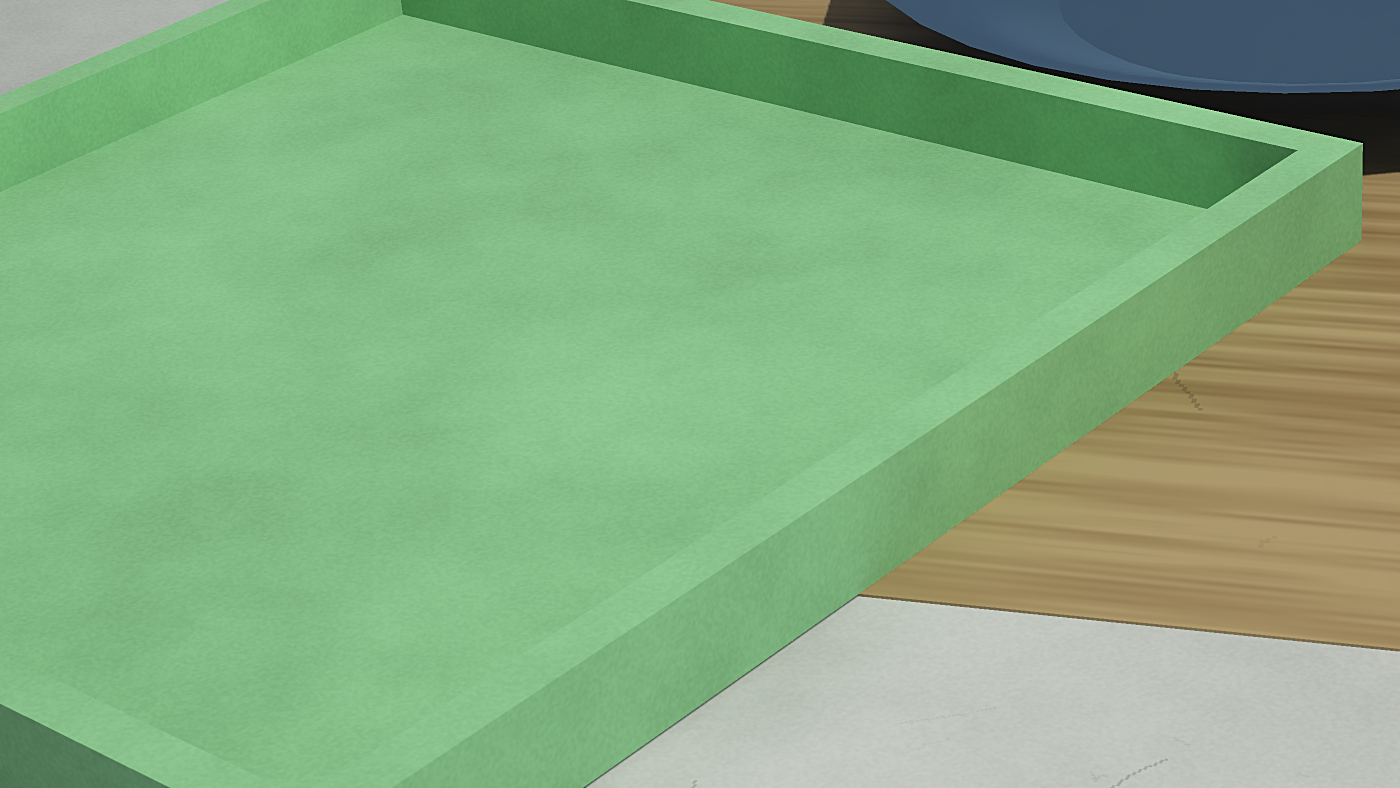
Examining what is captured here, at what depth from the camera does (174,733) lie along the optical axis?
406 mm

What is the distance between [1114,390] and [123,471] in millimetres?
151

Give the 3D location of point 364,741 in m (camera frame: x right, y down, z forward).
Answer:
(-0.043, 0.045, 0.400)

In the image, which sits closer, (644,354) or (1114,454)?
(1114,454)

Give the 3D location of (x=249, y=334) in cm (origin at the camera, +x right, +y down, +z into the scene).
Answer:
(-7.5, -1.0, 51.3)

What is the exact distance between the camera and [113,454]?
47.8 centimetres

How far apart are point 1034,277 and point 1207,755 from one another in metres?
0.136

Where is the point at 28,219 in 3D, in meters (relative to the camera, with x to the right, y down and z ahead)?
(-0.122, -0.032, 0.564)

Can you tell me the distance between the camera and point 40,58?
2.133 ft

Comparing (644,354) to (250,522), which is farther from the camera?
(644,354)

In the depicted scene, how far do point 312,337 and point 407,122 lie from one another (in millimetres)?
92

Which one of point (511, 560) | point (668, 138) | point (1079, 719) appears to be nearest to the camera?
point (1079, 719)

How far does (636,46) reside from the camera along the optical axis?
23.70 inches

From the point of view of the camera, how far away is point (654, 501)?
45.0cm

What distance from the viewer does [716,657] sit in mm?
407

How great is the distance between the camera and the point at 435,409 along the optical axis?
0.483 metres

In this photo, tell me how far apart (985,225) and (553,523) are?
11.6 cm

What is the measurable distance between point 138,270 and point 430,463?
98mm

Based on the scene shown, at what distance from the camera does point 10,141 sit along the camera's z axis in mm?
576

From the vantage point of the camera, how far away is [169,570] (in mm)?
445

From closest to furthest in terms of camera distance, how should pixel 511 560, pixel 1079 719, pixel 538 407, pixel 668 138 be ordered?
1. pixel 1079 719
2. pixel 511 560
3. pixel 538 407
4. pixel 668 138

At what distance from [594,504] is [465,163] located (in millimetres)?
136
